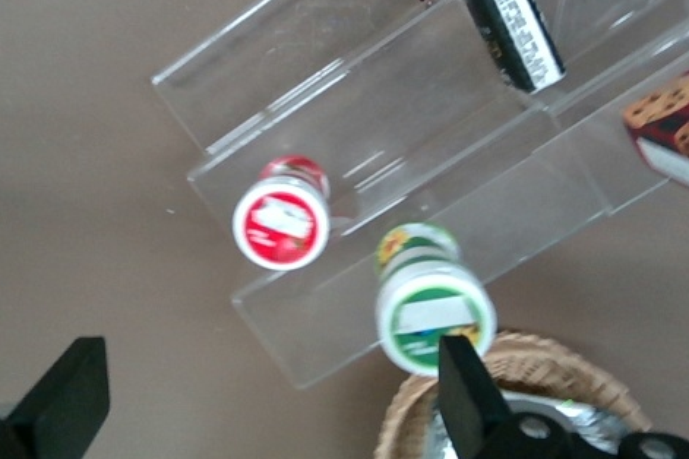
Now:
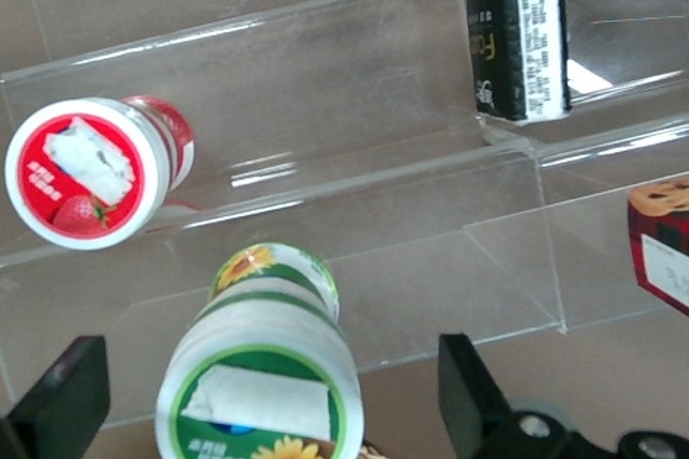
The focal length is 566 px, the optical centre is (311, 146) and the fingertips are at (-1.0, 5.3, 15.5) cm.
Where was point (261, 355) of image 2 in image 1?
[423, 292]
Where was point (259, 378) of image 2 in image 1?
[427, 304]
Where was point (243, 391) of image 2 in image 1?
[421, 313]
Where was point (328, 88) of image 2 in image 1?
[399, 105]
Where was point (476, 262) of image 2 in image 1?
[536, 191]
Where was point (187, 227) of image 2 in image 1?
[346, 233]
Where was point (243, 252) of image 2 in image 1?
[387, 236]
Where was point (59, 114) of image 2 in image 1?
[255, 198]
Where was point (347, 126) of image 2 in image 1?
[421, 125]
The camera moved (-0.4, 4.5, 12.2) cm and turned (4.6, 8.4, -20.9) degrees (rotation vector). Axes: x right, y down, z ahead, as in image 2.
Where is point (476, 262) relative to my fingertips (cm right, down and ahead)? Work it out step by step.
Same point in image 1: (536, 191)
Lens distortion: small
Without the rotation = (536, 191) rotated by (-4.6, -8.4, 20.9) degrees = (411, 294)
Disparity in x = 411 − 476 = -65 px
Pixels from centre = 411 − 311 = 100 px
Depth = (focal length × move right − pixels from centre × move ahead) / disparity = (566 × (-0.4) − 100 × 12.2) / (-65) = (-226.4 − 1220) / (-65) = -1446.4 / (-65) = 22.3 cm
Right of the camera = (x − centre x) × depth / focal length = (476 − 311) × 22.3 / 566 = 6.5 cm
Down from the camera = (y − centre y) × depth / focal length = (262 − 146) × 22.3 / 566 = 4.6 cm
From the fingertips = (right, down, depth) − fingertips = (6.5, 4.6, 22.3) − (-1.0, 5.3, 15.5) = (7.5, -0.7, 6.8) cm
Would the fingertips close on that exact spot? no
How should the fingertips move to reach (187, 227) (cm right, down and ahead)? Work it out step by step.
Same point in image 1: (346, 233)
Lens distortion: small
Without the rotation = (346, 233) rotated by (-4.6, -8.4, 20.9) degrees = (222, 272)
Disparity in y = 272 − 227 = 45 px
Pixels from centre = 272 − 146 = 126 px
Depth = (focal length × move down − pixels from centre × move ahead) / disparity = (566 × 4.5 − 126 × 12.2) / 45 = (2547 − 1537.2) / 45 = 1009.8 / 45 = 22.4 cm
Right of the camera = (x − centre x) × depth / focal length = (187 − 311) × 22.4 / 566 = -4.9 cm
Down from the camera = (y − centre y) × depth / focal length = (227 − 146) × 22.4 / 566 = 3.2 cm
From the fingertips = (right, down, depth) − fingertips = (-4.9, 3.2, 22.4) − (-1.0, 5.3, 15.5) = (-3.9, -2.1, 6.9) cm
Would the fingertips close on that exact spot? no
